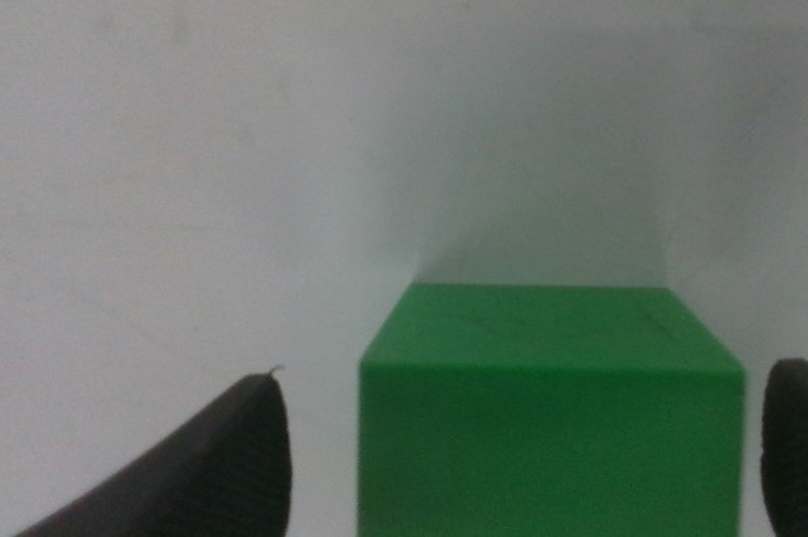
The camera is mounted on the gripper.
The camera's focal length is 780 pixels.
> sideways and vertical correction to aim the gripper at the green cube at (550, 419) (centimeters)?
right 0.3 centimeters; up 0.8 centimeters
